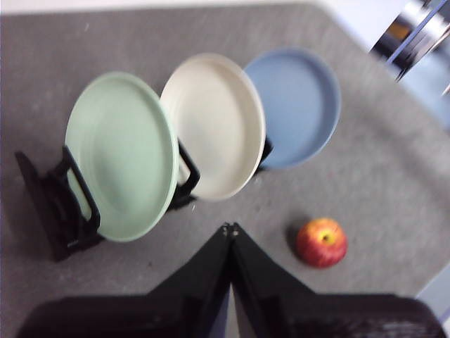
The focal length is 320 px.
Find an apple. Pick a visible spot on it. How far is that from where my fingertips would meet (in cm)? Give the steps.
Where the fingertips would meet: pixel (230, 233), depth ~ 13.3 cm
Apple: pixel (320, 239), depth ~ 48.1 cm
Forward = object depth - fingertip depth = 48.1 - 13.3 = 34.8 cm
Right of the fingertips ~ 13.6 cm
Down from the fingertips ~ 7.9 cm
Straight-line distance = sqrt(forward**2 + right**2 + down**2) = sqrt(34.8**2 + 13.6**2 + 7.9**2) = 38.2 cm
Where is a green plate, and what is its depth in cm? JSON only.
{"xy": [121, 139], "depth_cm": 40.0}
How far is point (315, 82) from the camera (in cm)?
50.3
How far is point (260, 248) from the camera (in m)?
0.106
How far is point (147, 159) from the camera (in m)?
0.375
